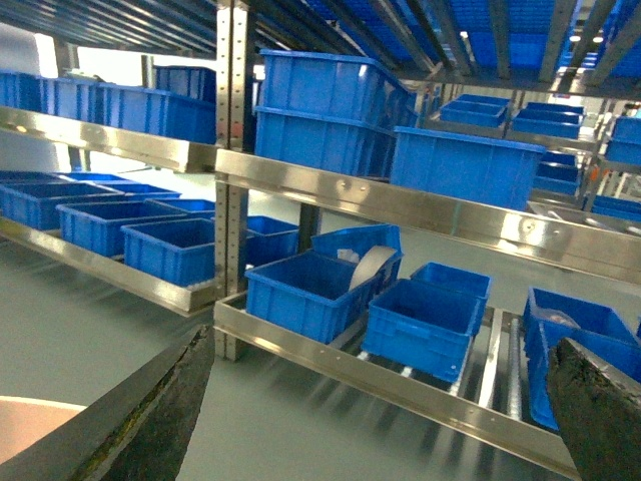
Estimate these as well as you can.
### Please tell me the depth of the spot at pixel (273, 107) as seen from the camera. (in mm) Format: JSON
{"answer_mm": 1206}

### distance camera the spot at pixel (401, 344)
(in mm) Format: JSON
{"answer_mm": 1240}

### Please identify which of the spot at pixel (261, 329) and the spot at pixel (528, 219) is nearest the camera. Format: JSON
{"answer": "spot at pixel (528, 219)"}

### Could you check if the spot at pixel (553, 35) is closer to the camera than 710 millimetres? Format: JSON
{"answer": false}

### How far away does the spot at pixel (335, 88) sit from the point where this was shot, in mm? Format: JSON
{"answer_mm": 1088}

